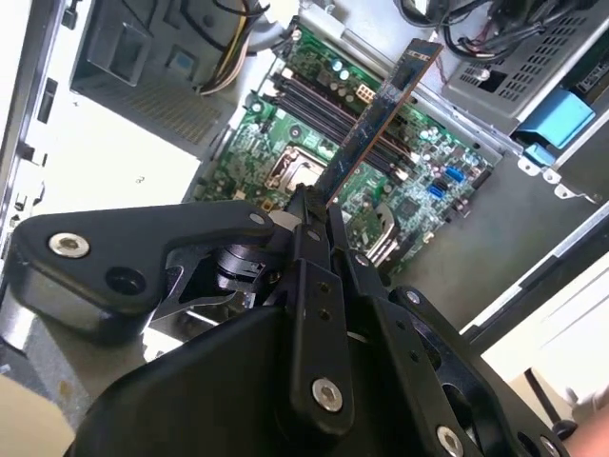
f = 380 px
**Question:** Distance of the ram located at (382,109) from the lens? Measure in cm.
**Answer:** 14.9cm.

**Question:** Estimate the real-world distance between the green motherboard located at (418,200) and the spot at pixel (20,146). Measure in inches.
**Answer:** 13.6in.

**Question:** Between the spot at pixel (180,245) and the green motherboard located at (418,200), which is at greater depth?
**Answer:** The green motherboard located at (418,200).

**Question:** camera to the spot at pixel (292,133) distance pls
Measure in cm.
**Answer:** 36.9cm.

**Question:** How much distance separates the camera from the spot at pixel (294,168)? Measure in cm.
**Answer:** 38.3cm.

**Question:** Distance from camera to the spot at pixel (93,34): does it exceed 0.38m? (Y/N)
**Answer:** N.

